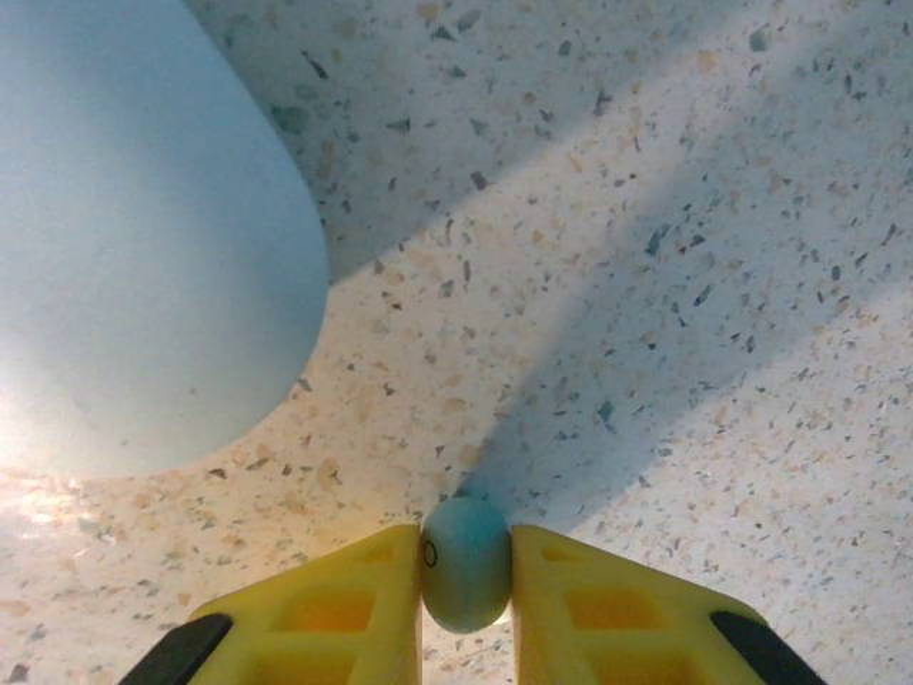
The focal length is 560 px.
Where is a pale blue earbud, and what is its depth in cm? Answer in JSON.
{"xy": [465, 561], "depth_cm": 8.4}
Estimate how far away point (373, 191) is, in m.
0.08
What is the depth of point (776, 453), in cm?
12.5
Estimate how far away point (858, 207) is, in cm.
11.2
